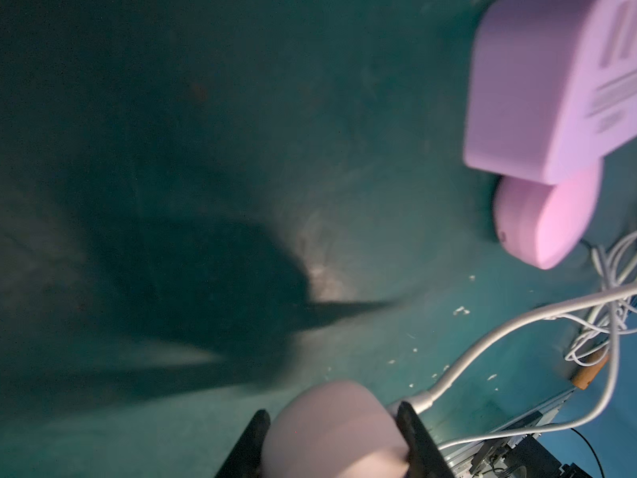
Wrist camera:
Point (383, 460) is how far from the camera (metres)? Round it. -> 0.07 m.
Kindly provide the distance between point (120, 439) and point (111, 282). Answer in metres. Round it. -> 0.06 m.
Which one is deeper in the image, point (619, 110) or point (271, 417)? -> Point (271, 417).
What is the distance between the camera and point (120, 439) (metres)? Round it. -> 0.09 m.
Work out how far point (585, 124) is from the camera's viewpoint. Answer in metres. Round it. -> 0.08 m.
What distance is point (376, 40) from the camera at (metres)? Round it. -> 0.07 m.
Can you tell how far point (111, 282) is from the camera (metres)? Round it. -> 0.07 m.
